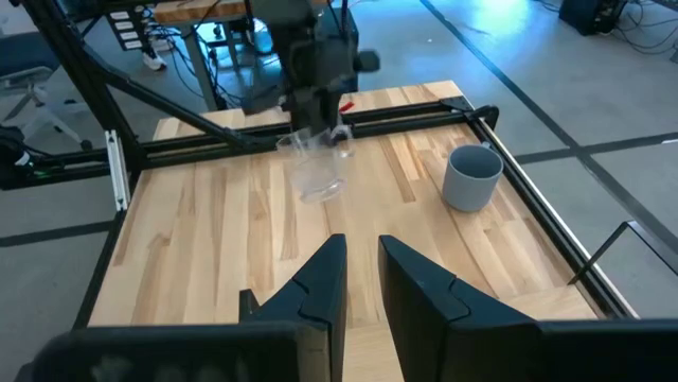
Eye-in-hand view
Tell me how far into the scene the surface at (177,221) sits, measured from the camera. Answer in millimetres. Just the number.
629
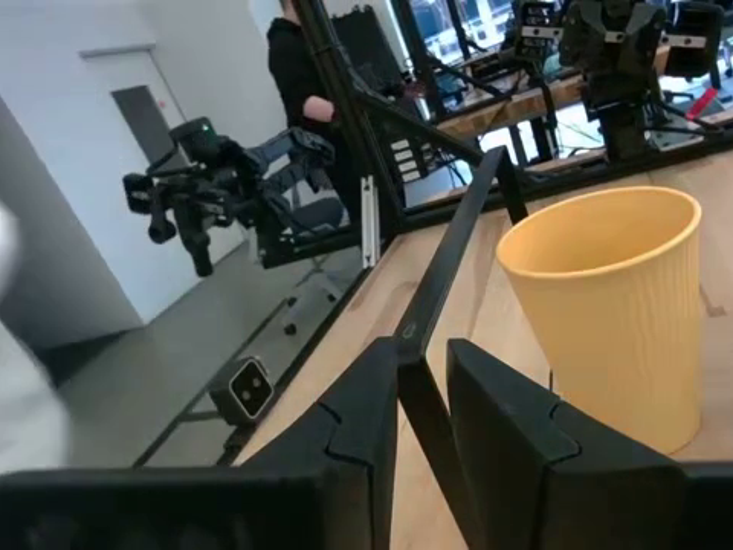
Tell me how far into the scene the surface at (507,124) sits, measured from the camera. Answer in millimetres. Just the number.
1644
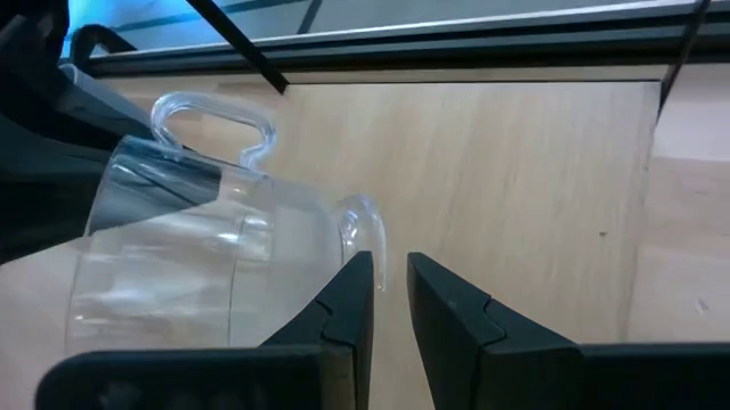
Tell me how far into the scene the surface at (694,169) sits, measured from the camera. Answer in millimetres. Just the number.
166
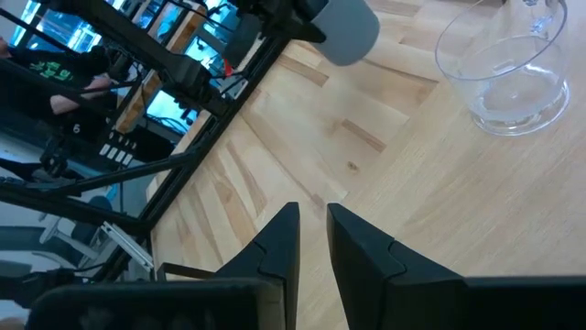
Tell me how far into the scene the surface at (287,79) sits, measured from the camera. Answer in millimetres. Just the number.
601
